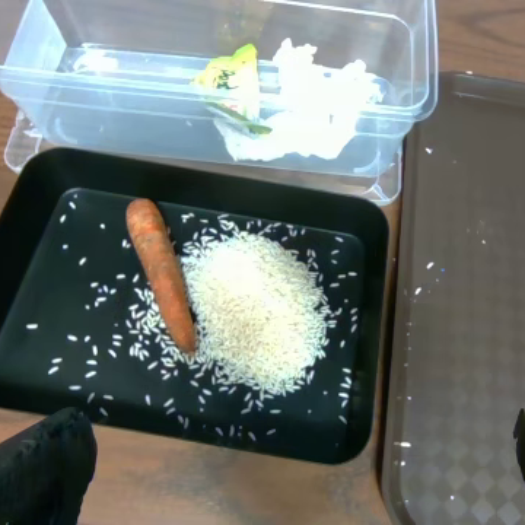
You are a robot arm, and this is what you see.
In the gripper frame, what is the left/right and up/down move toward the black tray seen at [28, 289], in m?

left: 0.198, then down: 0.096

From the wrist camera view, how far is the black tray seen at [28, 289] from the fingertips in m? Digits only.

0.316

